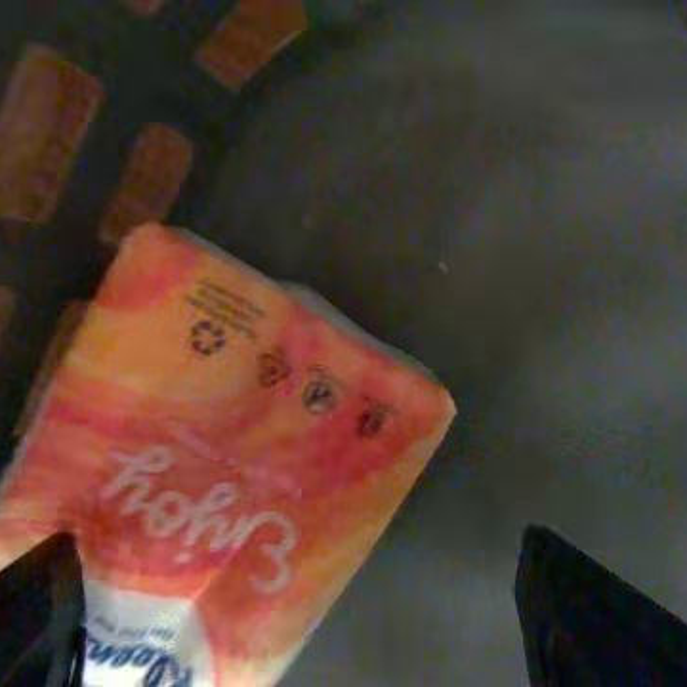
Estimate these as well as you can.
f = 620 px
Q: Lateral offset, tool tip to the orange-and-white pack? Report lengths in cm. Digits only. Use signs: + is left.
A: 1.0
